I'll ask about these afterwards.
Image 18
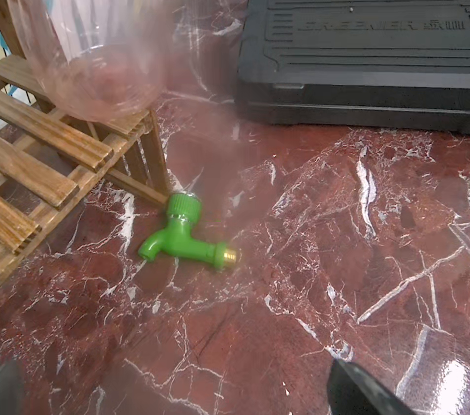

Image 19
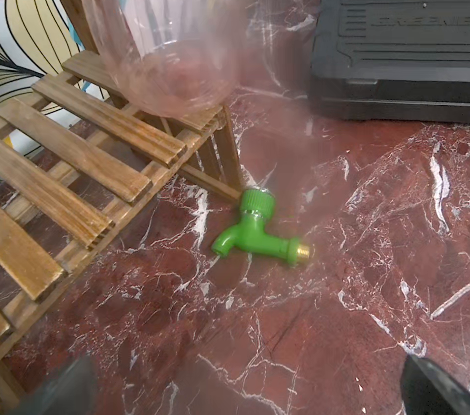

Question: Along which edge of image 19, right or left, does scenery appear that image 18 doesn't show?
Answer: Left

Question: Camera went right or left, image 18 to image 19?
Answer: Left

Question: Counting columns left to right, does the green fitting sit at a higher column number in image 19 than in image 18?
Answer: Yes

